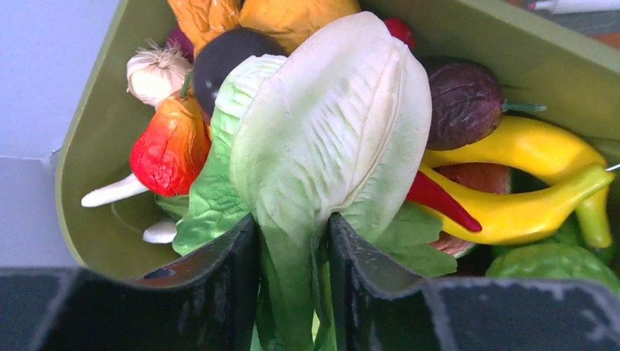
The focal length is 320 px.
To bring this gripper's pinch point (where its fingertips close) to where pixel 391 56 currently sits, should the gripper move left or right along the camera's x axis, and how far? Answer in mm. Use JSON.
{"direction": "right", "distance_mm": 41}

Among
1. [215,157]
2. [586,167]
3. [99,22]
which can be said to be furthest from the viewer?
[99,22]

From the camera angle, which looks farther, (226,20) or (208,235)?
(226,20)

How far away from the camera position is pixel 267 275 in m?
0.123

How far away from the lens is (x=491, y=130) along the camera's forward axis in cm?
18.8

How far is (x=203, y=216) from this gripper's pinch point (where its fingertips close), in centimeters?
4.4

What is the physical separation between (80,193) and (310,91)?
0.751ft

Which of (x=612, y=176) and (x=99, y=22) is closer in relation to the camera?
(x=612, y=176)

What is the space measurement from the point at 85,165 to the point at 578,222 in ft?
1.150

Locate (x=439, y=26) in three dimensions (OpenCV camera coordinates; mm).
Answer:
(72, -84, 174)

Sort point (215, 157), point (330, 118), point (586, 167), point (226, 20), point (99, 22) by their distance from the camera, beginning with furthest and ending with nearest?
point (99, 22)
point (226, 20)
point (586, 167)
point (215, 157)
point (330, 118)

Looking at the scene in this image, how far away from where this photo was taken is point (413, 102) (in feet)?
0.471

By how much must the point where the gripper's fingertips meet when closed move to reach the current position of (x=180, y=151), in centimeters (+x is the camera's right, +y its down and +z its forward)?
(-8.6, -3.6, 7.7)

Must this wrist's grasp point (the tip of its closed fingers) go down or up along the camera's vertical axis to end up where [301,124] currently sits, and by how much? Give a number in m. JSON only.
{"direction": "up", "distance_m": 0.039}

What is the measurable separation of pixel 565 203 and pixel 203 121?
239mm

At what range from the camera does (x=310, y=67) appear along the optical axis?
0.128 m

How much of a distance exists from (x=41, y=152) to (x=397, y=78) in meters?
0.593

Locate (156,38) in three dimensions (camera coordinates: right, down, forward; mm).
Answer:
(-114, -104, 233)

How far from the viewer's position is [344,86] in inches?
5.12

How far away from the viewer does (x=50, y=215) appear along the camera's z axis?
0.491m

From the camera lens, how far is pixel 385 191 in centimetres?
15.0

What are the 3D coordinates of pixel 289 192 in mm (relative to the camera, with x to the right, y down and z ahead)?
(-8, 6, 124)

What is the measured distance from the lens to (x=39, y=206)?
48.3 cm

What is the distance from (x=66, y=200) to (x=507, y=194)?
0.334 m

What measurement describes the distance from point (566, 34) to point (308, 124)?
4.61 inches

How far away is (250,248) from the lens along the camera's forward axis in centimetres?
11.0

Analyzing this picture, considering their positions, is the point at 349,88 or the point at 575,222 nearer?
the point at 349,88
